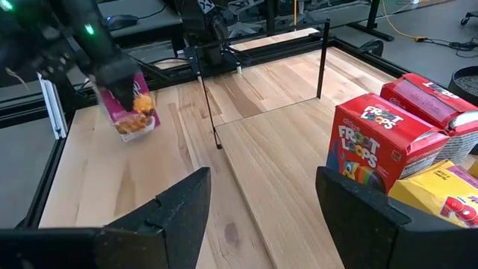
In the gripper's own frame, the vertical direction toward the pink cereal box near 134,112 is down.
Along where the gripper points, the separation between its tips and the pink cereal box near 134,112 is 32.2cm.
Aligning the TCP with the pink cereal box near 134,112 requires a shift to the left.
